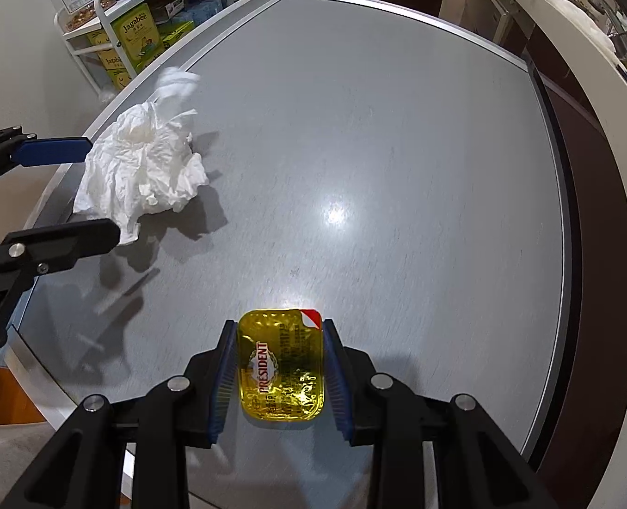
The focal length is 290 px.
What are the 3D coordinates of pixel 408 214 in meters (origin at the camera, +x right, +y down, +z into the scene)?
(0.054, -0.023, 0.156)

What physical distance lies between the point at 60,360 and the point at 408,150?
266 millimetres

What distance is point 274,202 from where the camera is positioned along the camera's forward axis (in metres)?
0.157

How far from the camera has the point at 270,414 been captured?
10.4 cm

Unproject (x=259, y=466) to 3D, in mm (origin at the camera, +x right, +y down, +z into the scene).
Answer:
(-23, 103, 109)

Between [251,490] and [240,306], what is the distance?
0.319 feet

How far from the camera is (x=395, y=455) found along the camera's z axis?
2.02 inches

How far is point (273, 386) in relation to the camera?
0.106 m

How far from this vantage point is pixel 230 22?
233 mm

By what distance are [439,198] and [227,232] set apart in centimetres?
12.6

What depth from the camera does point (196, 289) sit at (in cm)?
13.9

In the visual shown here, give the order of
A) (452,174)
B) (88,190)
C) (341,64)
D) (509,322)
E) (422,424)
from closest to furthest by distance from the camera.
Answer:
(422,424) < (88,190) < (509,322) < (452,174) < (341,64)

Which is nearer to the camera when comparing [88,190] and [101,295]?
[88,190]

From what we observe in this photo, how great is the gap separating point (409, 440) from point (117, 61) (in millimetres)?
671

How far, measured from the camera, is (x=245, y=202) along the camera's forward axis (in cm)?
15.7

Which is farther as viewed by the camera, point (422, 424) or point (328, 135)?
point (328, 135)

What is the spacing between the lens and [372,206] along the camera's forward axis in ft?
0.516

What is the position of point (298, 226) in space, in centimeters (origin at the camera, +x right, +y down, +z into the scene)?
(-0.8, -1.5, 15.2)

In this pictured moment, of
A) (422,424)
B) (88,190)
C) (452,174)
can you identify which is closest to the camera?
(422,424)

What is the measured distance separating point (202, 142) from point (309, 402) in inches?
6.68

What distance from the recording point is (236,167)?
16.5cm

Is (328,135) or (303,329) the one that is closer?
(303,329)

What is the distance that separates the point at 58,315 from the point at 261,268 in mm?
145
